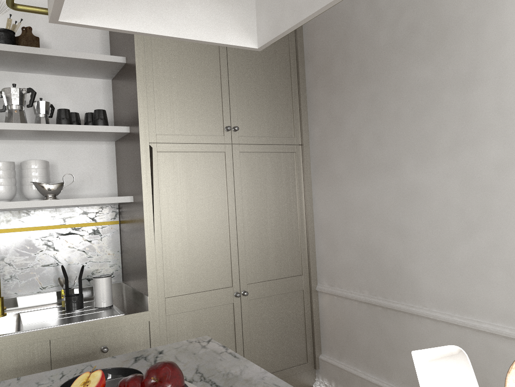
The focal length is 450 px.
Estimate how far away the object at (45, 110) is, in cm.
234.6
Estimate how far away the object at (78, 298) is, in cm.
235.4
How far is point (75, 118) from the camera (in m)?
2.359
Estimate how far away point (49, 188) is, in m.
2.230
